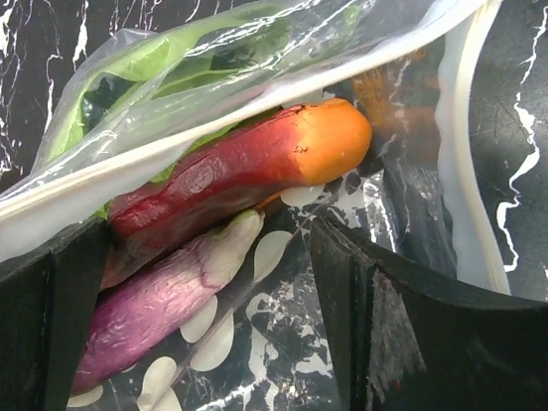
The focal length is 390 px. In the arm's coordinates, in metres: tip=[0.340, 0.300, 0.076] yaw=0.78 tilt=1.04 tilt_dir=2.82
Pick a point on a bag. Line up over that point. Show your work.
Bag: pixel (257, 342)
Where the gripper would land: (231, 221)
Error right in the picture ≈ -0.018 m (as if seen from straight overhead; perspective puts the point's pixel right of the landing spot)
Error up in the picture ≈ -0.072 m
Picture right, in the arm's axes = (cos(yaw), sin(yaw)) = (cos(0.78), sin(0.78)) = (0.711, 0.703)
Picture up, in the arm's axes = (-sin(yaw), cos(yaw)) = (-0.703, 0.711)
Move = error right × picture right + error up × picture up = -0.018 × (0.711, 0.703) + (-0.072) × (-0.703, 0.711) = (0.038, -0.064) m
Goal = tip + move = (0.340, 0.300) + (0.038, -0.064) = (0.378, 0.236) m
Length of the move = √(0.038² + (-0.064)²) = 0.074 m
Lined up before the move (within 0.02 m)? 0.074 ≥ 0.02, so no
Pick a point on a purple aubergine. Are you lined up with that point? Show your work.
Purple aubergine: pixel (163, 295)
Where the gripper would land: (231, 221)
Error right in the picture ≈ -0.022 m
Error up in the picture ≈ -0.031 m
Picture right, in the arm's axes = (cos(yaw), sin(yaw)) = (cos(0.78), sin(0.78)) = (0.711, 0.703)
Picture up, in the arm's axes = (-sin(yaw), cos(yaw)) = (-0.703, 0.711)
Move = error right × picture right + error up × picture up = -0.022 × (0.711, 0.703) + (-0.031) × (-0.703, 0.711) = (0.006, -0.038) m
Goal = tip + move = (0.340, 0.300) + (0.006, -0.038) = (0.346, 0.262) m
Length of the move = √(0.006² + (-0.038)²) = 0.038 m
Lined up (within 0.02 m)? 0.038 ≥ 0.02, so no
